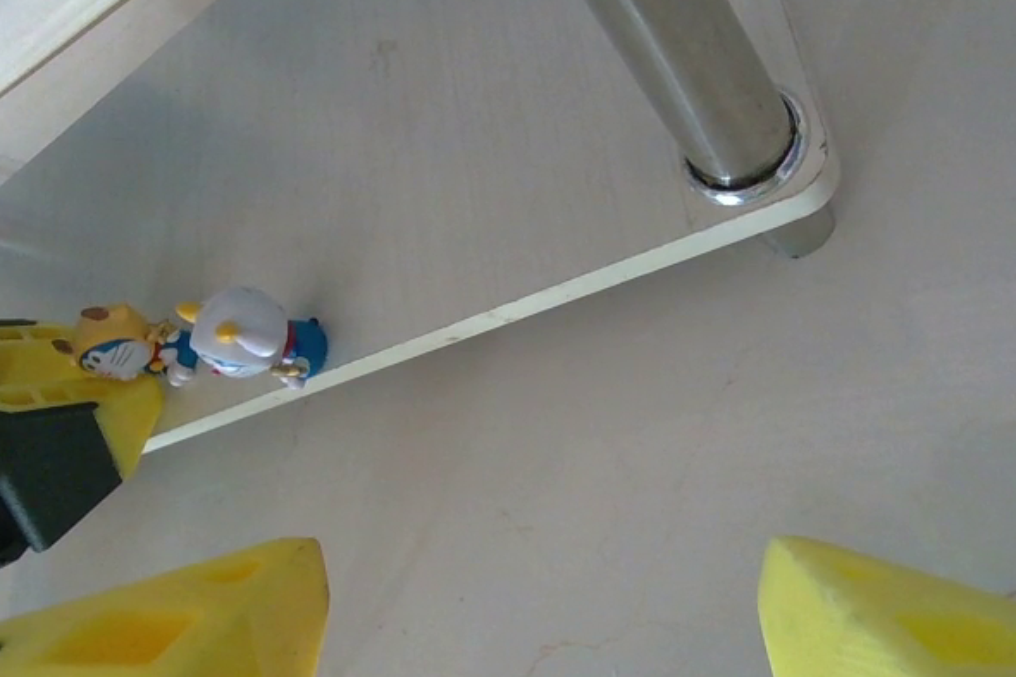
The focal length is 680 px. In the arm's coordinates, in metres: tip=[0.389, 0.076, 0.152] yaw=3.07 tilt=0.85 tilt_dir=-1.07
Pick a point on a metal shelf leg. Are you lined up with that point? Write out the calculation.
Metal shelf leg: pixel (700, 71)
Spot straight below the gripper: (777, 521)
Gap right in the picture: about 0.017 m, ignoring height (the point only appears left of the landing spot because of the viewpoint)
Gap up in the picture: about 0.085 m
Picture right, in the arm's axes = (cos(yaw), sin(yaw)) = (cos(3.07), sin(3.07)) = (-0.997, 0.072)
Picture up, in the arm's axes = (-sin(yaw), cos(yaw)) = (-0.072, -0.997)
Move = gap right * picture right + gap up * picture up = 0.017 * (-0.997, 0.072) + 0.085 * (-0.072, -0.997) = (-0.023, -0.084) m
New position = tip + move = (0.389, 0.076) + (-0.023, -0.084) = (0.366, -0.008) m
Length of the move = sqrt((-0.023)^2 + (-0.084)^2) = 0.087 m
Lined up (within 0.02 m)? 0.087 >= 0.02, so no
